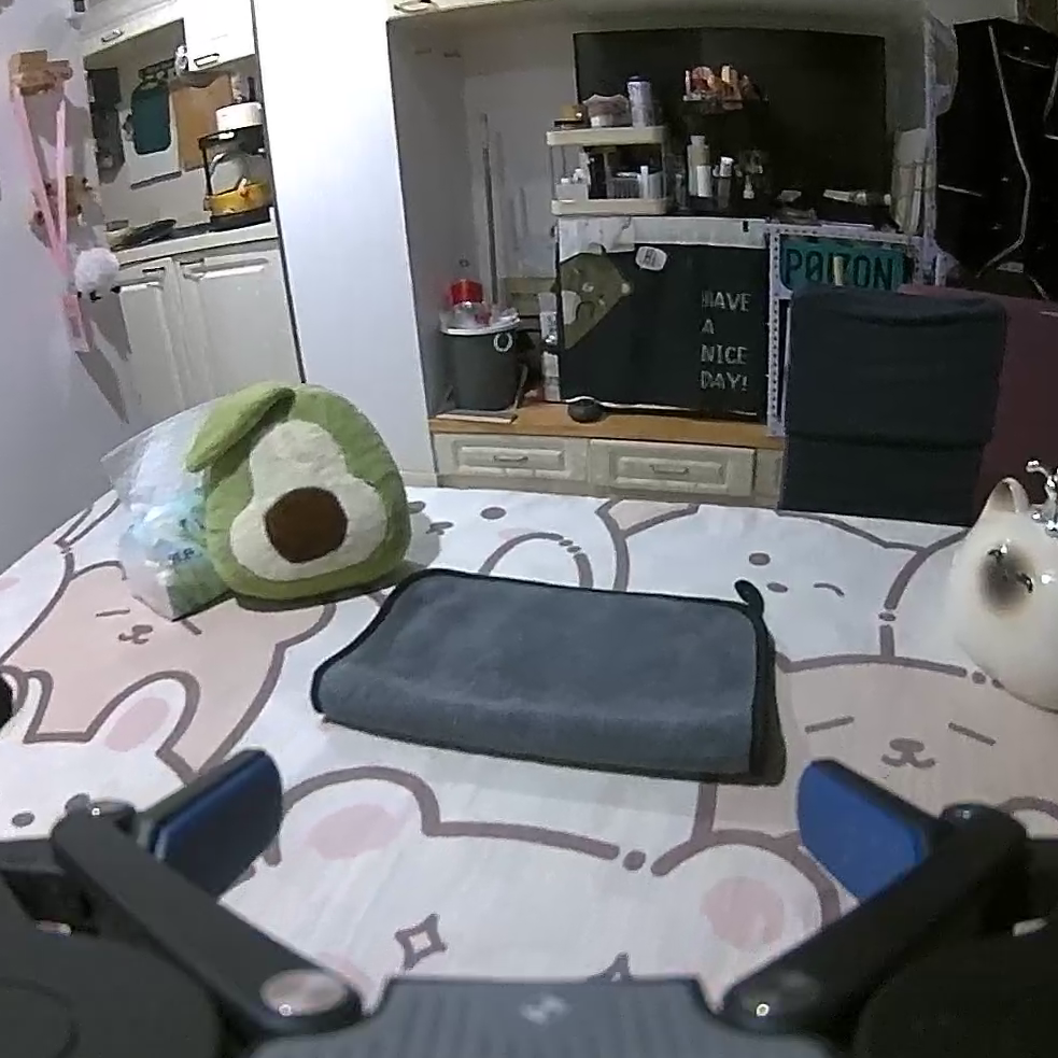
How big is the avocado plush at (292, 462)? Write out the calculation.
Physical span ≈ 18.4 cm
Endpoints: (274, 383), (323, 595)
Apparent span = √((323 − 274)² + (595 − 383)²) = 218 px
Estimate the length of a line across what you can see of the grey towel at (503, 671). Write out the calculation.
Physical span ≈ 30.5 cm
Endpoints: (323, 664), (772, 683)
Apparent span = √((772 − 323)² + (683 − 664)²) = 449 px
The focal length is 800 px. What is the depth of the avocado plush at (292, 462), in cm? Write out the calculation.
Depth = focal length × physical span ÷ apparent span = 800 × 18.4 ÷ 218 = 67.5 cm
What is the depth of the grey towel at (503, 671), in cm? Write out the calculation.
Depth = focal length × physical span ÷ apparent span = 800 × 30.5 ÷ 449 = 54.3 cm
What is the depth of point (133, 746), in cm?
51.6
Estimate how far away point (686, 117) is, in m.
1.921
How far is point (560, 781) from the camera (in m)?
0.475
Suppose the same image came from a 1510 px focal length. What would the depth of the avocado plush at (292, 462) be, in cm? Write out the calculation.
Depth = focal length × physical span ÷ apparent span = 1510 × 18.4 ÷ 218 = 127.4 cm
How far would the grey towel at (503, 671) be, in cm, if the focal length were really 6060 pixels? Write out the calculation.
Depth = focal length × physical span ÷ apparent span = 6060 × 30.5 ÷ 449 = 411.6 cm
